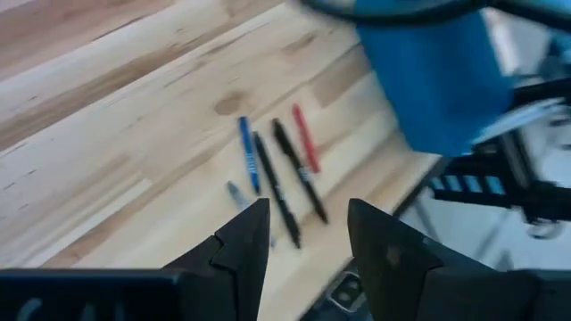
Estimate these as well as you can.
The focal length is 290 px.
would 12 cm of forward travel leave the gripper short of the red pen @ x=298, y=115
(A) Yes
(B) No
A
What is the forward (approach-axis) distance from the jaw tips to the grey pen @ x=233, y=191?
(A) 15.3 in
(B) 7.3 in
B
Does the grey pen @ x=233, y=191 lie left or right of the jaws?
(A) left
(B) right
A
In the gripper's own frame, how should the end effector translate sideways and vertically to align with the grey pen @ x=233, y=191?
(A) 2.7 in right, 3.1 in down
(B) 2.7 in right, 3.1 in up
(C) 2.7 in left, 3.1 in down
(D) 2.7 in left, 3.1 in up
C
